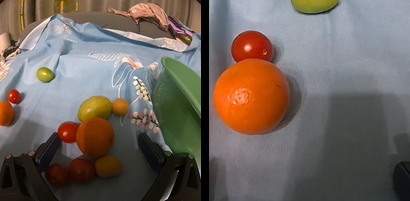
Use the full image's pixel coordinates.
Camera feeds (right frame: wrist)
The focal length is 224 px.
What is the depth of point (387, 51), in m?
0.160
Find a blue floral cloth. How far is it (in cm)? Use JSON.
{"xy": [338, 65], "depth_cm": 15.8}
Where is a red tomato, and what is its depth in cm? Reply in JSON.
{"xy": [252, 45], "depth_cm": 14.7}
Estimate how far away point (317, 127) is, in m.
0.133
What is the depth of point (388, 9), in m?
0.189
